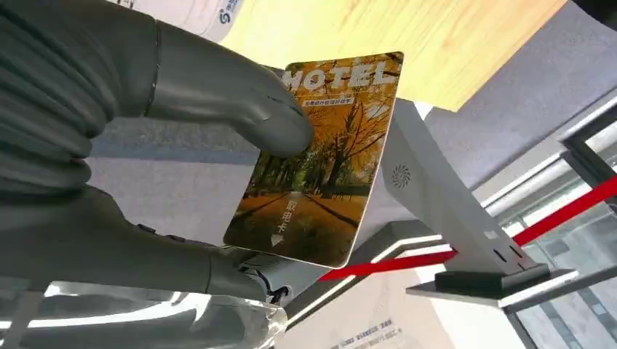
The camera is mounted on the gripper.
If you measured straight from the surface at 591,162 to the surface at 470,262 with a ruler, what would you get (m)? 2.76 meters
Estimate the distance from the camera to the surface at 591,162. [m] 2.83 meters
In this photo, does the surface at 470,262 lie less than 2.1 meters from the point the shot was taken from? Yes
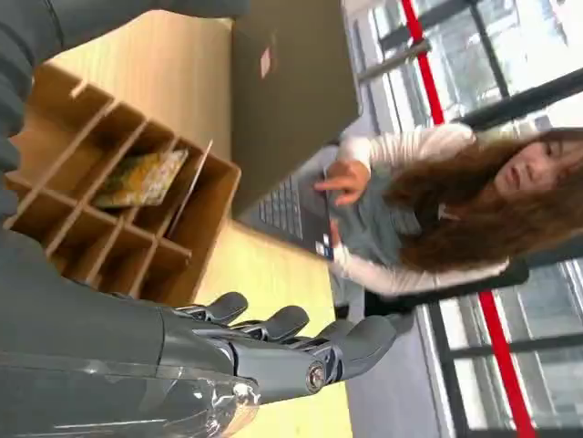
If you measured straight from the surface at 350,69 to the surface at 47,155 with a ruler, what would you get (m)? 0.27 meters
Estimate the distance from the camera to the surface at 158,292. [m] 0.29 meters
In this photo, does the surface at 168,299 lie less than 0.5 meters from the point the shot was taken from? Yes
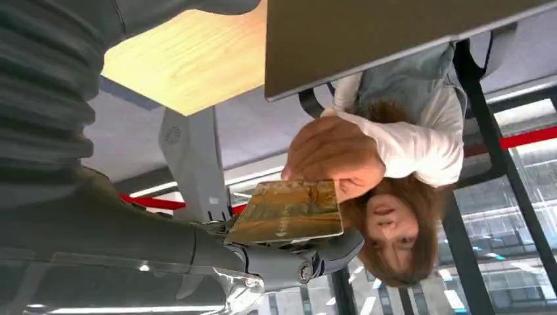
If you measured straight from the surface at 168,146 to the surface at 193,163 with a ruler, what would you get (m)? 0.18 meters
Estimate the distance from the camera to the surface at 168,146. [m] 1.39 meters
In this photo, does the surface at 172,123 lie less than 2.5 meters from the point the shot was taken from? Yes
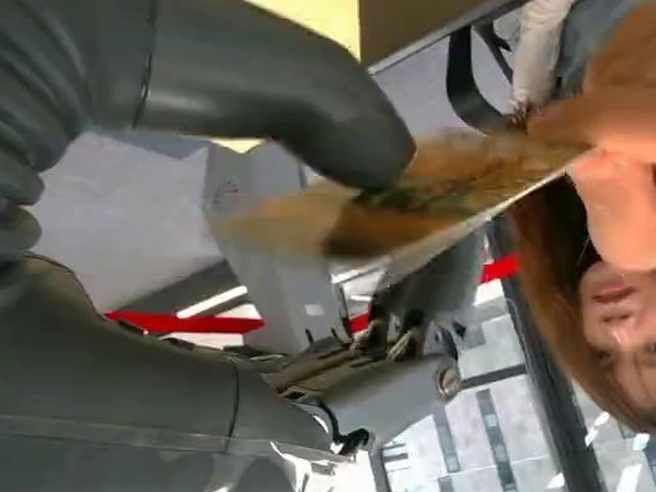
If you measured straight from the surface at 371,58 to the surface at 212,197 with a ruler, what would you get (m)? 1.31 meters
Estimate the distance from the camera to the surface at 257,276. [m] 1.37 meters
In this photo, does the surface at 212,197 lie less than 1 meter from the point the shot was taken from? No
